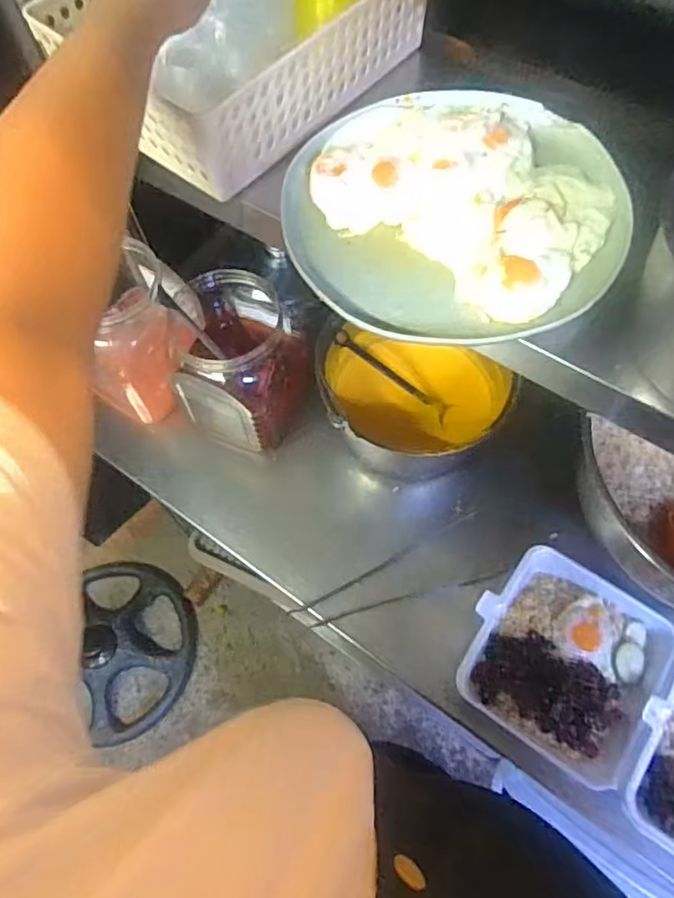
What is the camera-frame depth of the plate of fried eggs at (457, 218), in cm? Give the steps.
Opposite edges: (280, 218), (633, 218)
Real size across the view ≈ 27.6 cm
Size in pixels = 633 - 280 = 353 px
Focal length ≈ 580 px
Depth = focal length · real size / size in pixels = 580 · 27.6 / 353 = 45.3 cm
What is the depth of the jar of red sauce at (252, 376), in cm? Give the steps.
Opposite edges: (242, 270), (242, 450)
Real size across the view ≈ 21.3 cm
Size in pixels = 450 - 270 = 180 px
Depth = focal length · real size / size in pixels = 580 · 21.3 / 180 = 68.6 cm
